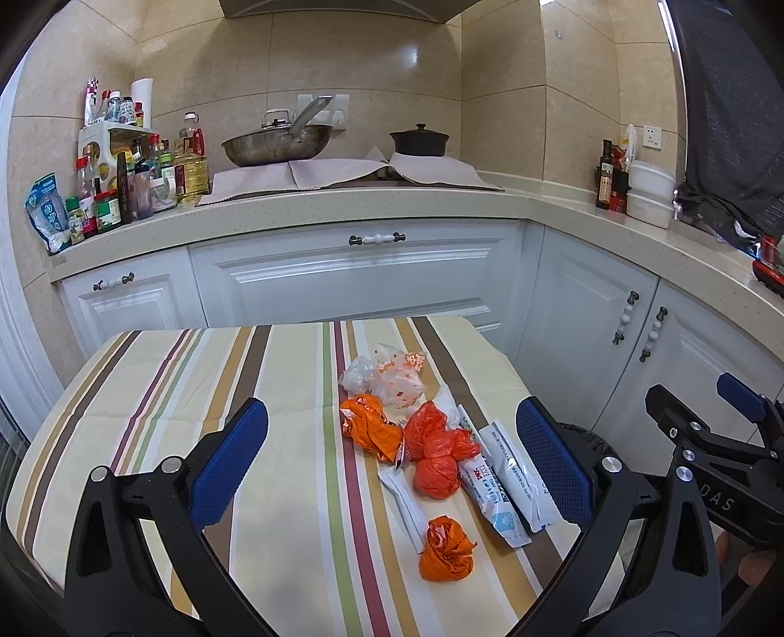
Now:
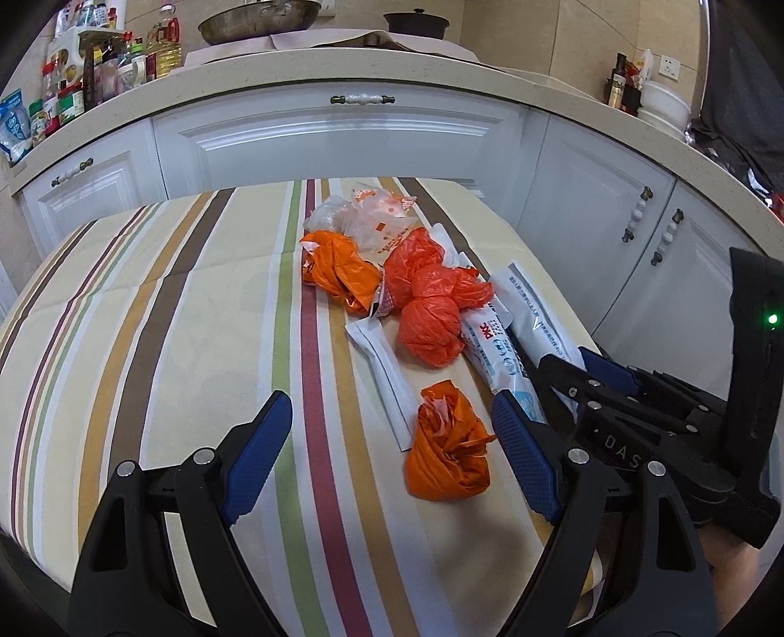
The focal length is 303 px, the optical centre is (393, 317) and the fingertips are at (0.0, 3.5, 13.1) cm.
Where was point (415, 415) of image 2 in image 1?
[425, 533]
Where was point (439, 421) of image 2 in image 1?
[439, 539]
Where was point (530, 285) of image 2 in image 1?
[505, 438]
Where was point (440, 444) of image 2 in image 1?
[440, 551]
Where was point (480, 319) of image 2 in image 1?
[473, 465]
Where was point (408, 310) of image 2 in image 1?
[421, 466]
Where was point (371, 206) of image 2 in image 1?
[392, 374]
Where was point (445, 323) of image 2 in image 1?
[446, 475]
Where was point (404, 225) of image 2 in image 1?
[418, 391]
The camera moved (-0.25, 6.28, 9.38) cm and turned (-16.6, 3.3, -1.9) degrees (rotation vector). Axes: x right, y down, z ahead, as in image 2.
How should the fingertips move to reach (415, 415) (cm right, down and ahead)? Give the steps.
Match in image 1: (425, 533)
Lens distortion: too large to triangulate
Depth ≈ 16.8 cm
Right of the camera ≈ 1.3 cm
Down from the camera ≈ 5.7 cm
From the fingertips = (right, down, depth) - fingertips = (1.3, 5.7, 16.8) - (0.0, 3.5, 13.1) = (1.3, 2.2, 3.7) cm
If I closed now, would that point be between the fingertips? no
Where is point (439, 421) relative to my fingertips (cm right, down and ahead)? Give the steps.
Match in image 1: (439, 539)
Lens distortion: too large to triangulate
Depth ≈ 13.3 cm
Right of the camera ≈ 2.1 cm
Down from the camera ≈ 4.8 cm
From the fingertips = (right, down, depth) - fingertips = (2.1, 4.8, 13.3) - (0.0, 3.5, 13.1) = (2.1, 1.3, 0.2) cm
If I closed now, would that point be between the fingertips? maybe
